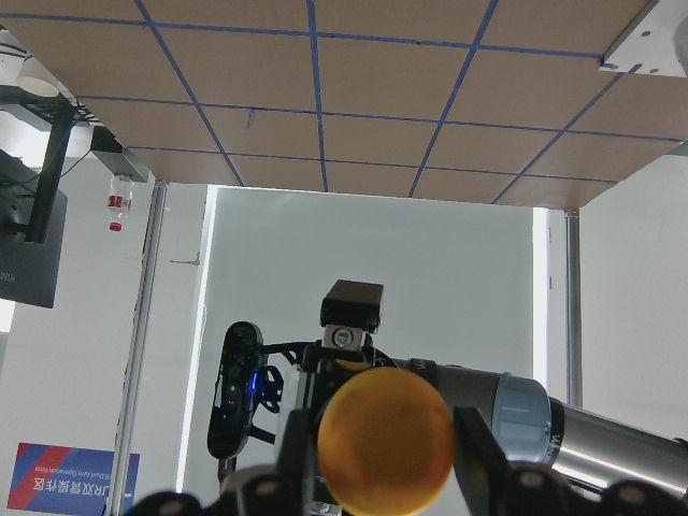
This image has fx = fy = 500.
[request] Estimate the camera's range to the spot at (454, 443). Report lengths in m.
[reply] Roughly 0.148 m from the viewpoint.
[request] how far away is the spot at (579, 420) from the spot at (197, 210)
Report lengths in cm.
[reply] Roughly 231.9 cm in a straight line.
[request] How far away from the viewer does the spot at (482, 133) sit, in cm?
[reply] Roughly 101.4 cm from the viewpoint.
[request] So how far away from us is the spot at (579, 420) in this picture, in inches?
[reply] 20.1 in from the camera.
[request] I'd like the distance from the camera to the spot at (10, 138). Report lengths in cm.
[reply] 131.7 cm.
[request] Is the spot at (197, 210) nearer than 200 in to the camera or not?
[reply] yes
